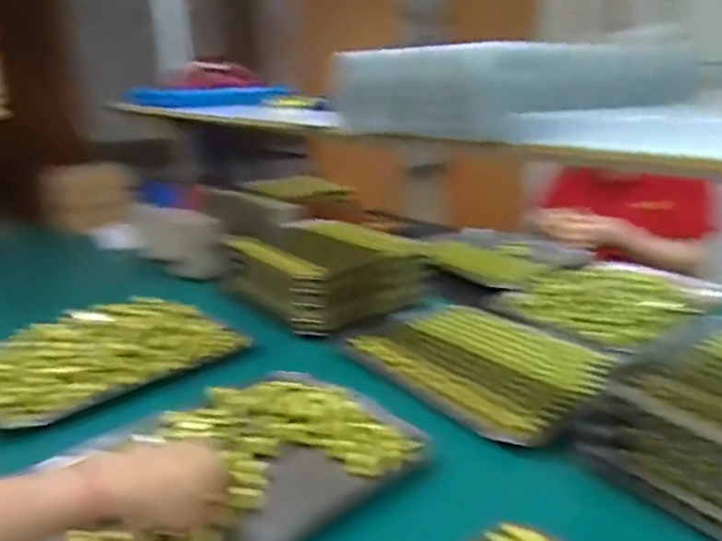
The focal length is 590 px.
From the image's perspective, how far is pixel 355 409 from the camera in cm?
70.1

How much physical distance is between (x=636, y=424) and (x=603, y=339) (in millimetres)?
357

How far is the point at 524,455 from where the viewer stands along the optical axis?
65.4 centimetres

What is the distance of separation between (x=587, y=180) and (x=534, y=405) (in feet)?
2.701

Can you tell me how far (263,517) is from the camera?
57.5cm

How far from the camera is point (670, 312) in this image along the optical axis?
3.207 feet

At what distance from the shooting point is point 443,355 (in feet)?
2.870

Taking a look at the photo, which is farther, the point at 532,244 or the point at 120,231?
the point at 120,231

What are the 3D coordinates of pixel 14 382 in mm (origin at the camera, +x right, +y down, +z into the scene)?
(-465, 151, 786)

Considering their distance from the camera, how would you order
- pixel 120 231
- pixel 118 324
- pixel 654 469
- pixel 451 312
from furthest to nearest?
pixel 120 231, pixel 451 312, pixel 118 324, pixel 654 469

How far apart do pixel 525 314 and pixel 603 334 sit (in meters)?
0.137

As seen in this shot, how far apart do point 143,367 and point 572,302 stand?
2.374 ft

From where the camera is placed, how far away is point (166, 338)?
91.3cm

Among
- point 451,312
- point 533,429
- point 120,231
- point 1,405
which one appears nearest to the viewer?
point 533,429

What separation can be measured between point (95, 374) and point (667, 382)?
70.9 centimetres

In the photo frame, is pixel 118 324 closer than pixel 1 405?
No

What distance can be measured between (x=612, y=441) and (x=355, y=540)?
28.8cm

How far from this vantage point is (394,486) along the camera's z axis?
1.978 feet

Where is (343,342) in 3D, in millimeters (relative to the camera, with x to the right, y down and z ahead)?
(-27, 113, 913)

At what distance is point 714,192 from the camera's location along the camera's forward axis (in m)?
1.389

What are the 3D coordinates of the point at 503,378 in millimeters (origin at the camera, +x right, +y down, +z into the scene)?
(199, 150, 818)

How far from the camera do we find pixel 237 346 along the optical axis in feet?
3.130

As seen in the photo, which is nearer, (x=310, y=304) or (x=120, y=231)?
(x=310, y=304)
